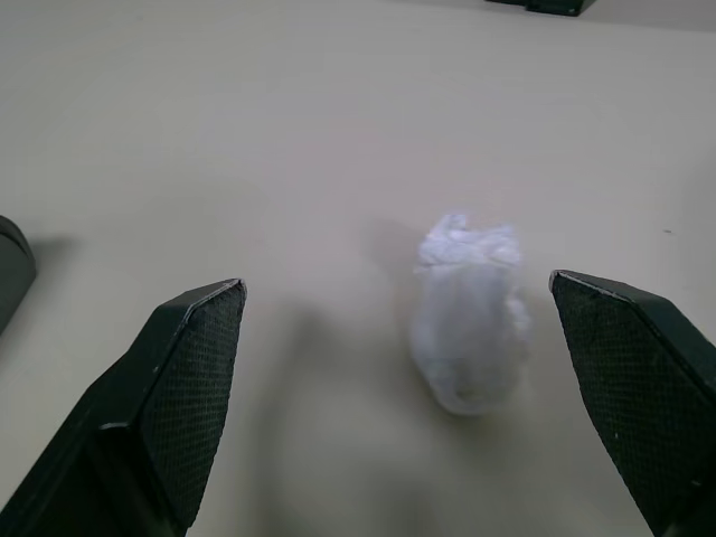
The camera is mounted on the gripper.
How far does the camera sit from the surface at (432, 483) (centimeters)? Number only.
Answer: 9.7
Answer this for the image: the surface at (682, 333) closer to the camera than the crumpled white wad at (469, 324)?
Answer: Yes.
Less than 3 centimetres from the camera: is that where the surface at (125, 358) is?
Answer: No.
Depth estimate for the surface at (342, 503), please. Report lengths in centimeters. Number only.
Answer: 9.5
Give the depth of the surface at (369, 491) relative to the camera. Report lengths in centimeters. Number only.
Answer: 9.7
